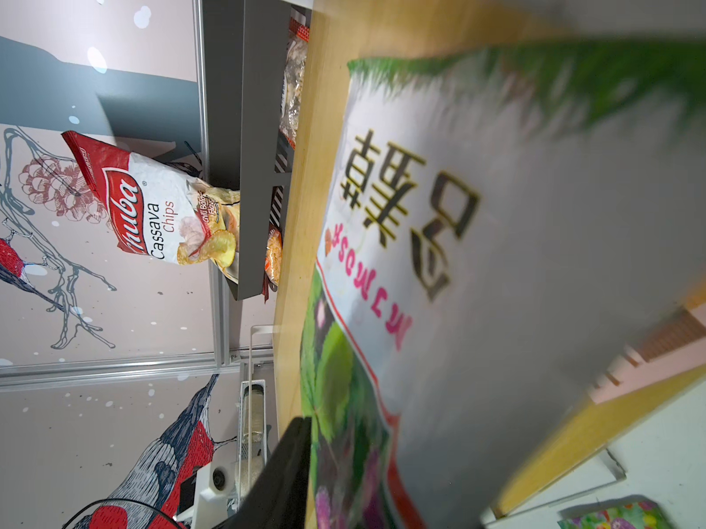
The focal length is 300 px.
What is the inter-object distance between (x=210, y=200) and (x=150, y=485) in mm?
603

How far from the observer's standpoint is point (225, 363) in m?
0.76

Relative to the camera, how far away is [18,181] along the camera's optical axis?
411 millimetres

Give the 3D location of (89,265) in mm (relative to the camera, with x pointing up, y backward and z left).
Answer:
(-2, -527, 475)

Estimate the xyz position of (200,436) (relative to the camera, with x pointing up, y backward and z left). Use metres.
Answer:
(-0.371, -0.685, 0.354)

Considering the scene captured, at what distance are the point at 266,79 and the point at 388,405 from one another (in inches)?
10.47

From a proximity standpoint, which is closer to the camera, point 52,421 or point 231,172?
point 231,172

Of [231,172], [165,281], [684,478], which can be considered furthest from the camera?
[165,281]

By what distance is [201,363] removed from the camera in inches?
29.76

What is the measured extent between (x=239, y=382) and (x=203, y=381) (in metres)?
0.09

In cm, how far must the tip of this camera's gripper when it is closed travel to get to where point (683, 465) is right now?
35.9

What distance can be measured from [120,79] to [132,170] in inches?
4.54

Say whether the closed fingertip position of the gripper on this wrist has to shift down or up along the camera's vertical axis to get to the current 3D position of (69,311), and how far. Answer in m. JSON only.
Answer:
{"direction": "down", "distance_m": 0.036}

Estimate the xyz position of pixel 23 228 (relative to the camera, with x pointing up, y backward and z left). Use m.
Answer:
(0.052, -0.453, 0.512)

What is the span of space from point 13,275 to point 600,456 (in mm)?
882

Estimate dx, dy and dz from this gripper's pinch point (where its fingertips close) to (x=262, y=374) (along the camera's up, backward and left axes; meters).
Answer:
(-0.230, -0.712, 0.245)

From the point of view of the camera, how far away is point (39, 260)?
49.5 centimetres

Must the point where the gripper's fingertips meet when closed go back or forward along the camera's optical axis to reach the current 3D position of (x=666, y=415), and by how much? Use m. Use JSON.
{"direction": "forward", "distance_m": 0.183}

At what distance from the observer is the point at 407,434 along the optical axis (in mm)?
66

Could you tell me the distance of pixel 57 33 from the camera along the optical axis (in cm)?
32.7

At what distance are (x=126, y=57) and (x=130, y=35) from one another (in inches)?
0.97

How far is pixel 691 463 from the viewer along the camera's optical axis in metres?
0.26

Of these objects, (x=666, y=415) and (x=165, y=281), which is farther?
(x=165, y=281)

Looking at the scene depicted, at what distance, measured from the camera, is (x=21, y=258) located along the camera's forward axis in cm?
48.3

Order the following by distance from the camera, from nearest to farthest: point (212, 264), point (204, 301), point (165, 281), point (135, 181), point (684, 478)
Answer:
1. point (684, 478)
2. point (135, 181)
3. point (212, 264)
4. point (165, 281)
5. point (204, 301)

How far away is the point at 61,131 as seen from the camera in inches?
15.21

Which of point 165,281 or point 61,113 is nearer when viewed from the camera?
point 61,113
